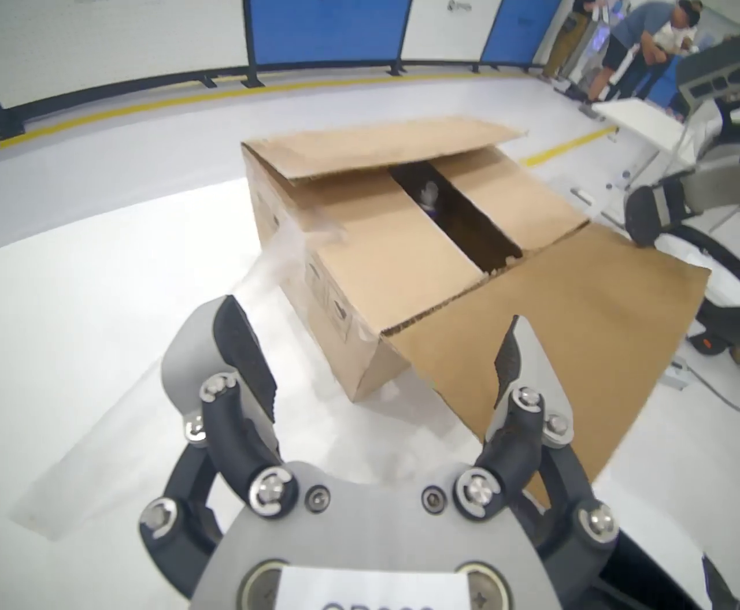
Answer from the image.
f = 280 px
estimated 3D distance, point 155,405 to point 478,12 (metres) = 4.2
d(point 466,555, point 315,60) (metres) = 3.0
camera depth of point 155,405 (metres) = 0.3
